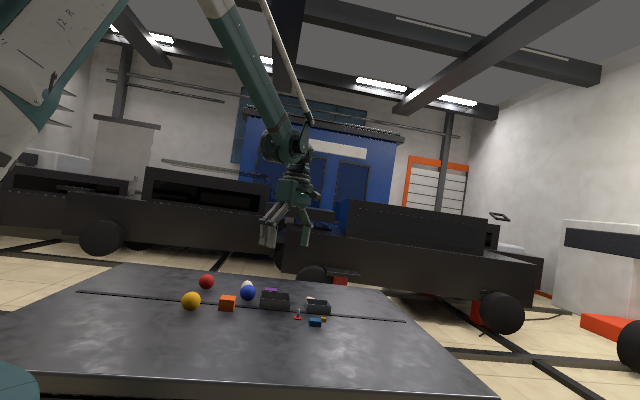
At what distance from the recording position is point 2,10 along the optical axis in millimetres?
338

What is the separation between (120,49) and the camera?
8120 mm

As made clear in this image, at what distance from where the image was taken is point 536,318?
15.046 feet

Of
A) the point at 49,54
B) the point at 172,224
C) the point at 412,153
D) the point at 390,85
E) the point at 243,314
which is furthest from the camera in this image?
the point at 412,153

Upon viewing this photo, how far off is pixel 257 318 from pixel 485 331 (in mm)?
3454

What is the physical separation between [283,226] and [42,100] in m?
5.046

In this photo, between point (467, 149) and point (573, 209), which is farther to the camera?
point (467, 149)

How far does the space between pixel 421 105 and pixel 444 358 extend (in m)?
7.751

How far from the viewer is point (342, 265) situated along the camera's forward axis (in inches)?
142.46

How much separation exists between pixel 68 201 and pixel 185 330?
16.159 feet

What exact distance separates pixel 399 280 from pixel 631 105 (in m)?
5.325

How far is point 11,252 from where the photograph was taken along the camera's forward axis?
387.1 centimetres

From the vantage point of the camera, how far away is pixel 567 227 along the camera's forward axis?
552.9 centimetres

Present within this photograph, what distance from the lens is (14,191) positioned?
4.658 meters

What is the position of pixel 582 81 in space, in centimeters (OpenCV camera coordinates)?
(499.6, -225.6, 585.6)

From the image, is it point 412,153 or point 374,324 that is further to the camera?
point 412,153

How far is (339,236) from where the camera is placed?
3.622 metres

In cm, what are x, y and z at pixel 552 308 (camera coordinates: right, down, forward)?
(387.0, 180.6, 512.1)

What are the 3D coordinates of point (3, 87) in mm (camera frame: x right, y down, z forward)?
(-347, -123, 338)

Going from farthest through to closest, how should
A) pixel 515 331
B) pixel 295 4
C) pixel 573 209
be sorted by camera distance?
pixel 573 209 → pixel 295 4 → pixel 515 331

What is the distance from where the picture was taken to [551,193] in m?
6.519

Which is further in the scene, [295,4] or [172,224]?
[172,224]

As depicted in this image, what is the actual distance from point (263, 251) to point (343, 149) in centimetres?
292.8
